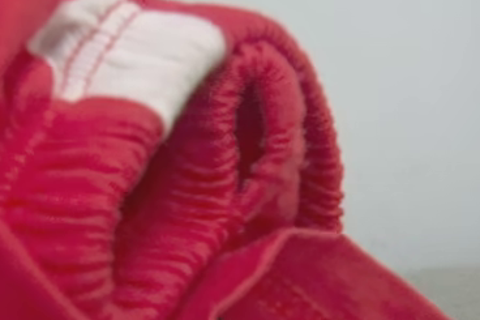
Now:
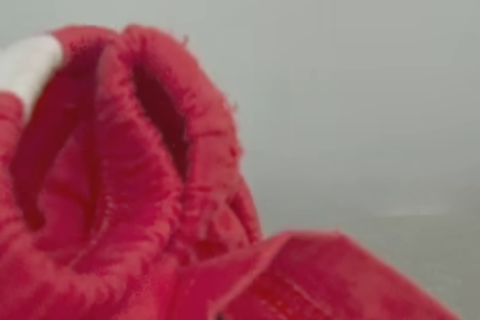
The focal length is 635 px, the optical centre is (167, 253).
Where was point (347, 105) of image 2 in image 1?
out of view
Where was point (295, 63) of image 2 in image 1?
out of view
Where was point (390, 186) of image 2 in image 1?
out of view
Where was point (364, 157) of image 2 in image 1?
out of view
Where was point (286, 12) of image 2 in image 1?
out of view
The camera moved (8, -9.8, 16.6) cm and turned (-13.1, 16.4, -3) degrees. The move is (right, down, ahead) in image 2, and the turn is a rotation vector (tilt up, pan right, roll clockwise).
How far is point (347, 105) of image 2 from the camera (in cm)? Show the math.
Match in image 1: out of view, so can't triangulate
Depth: about 56.9 cm
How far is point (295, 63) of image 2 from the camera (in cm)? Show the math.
Match in image 1: out of view, so can't triangulate
Depth: about 53.8 cm
